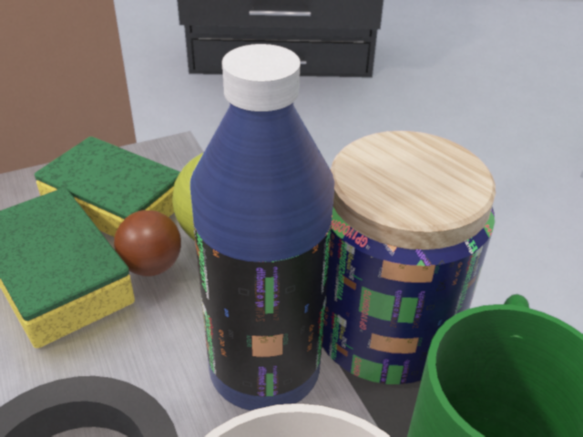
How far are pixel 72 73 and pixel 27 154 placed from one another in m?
0.106

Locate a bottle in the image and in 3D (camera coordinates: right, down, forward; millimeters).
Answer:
(262, 236), at (-12, 7, 269)

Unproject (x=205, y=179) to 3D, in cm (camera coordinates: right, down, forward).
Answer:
(-3.6, -1.6, 27.4)

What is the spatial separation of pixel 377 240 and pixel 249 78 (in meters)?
0.103

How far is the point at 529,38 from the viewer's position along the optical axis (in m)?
2.496

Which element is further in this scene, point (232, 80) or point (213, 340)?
point (213, 340)

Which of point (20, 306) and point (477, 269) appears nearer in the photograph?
point (477, 269)

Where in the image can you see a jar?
[403, 249]

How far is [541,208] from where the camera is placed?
171.8cm

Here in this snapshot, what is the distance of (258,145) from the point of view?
0.259 meters

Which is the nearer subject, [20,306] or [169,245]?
[20,306]

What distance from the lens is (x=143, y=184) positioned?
45.6cm

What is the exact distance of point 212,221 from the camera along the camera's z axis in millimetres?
274

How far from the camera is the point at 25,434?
326mm

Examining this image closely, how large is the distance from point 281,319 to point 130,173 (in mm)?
210

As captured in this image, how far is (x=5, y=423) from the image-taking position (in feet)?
1.045

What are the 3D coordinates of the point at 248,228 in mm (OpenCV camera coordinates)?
(-18, 4, 267)

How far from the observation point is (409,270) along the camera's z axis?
304 millimetres

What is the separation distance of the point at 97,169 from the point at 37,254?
0.091 meters
